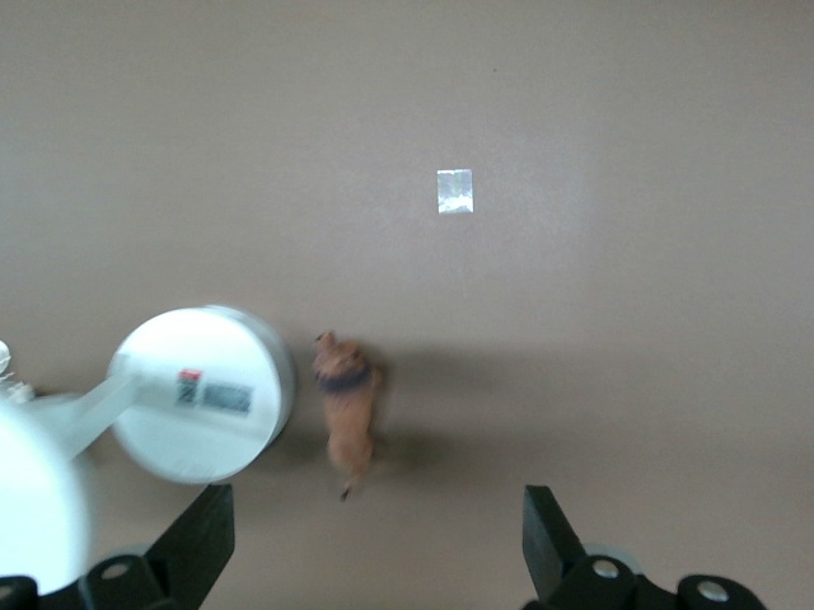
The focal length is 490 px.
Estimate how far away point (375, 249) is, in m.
0.349
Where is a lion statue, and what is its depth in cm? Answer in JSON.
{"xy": [346, 411], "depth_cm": 30.5}
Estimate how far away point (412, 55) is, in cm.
33.7
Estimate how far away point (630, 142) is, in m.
0.335
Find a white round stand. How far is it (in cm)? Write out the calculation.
Pixel: (197, 395)
Edges: (135, 401), (296, 386)
Size in the image = √((296 − 135)² + (401 − 386)²) = 162 px
Real size ≈ 10.9 cm
Distance = focal length × real size / size in the image = 490 × 10.9 / 162 = 33.0 cm
